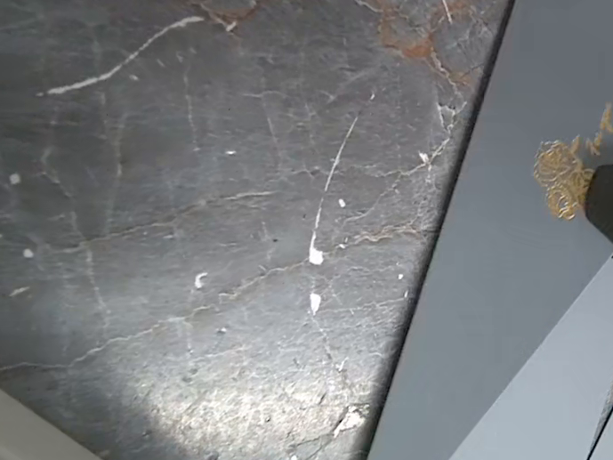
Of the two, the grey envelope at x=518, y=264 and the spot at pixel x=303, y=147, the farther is the grey envelope at x=518, y=264.
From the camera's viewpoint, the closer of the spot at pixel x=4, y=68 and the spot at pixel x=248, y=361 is the spot at pixel x=4, y=68.
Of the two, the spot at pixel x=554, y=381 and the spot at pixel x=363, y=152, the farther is the spot at pixel x=554, y=381.
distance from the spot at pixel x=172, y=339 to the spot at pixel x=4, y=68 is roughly six centimetres
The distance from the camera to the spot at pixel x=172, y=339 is sixteen centimetres.
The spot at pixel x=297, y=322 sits seventeen centimetres from the camera.
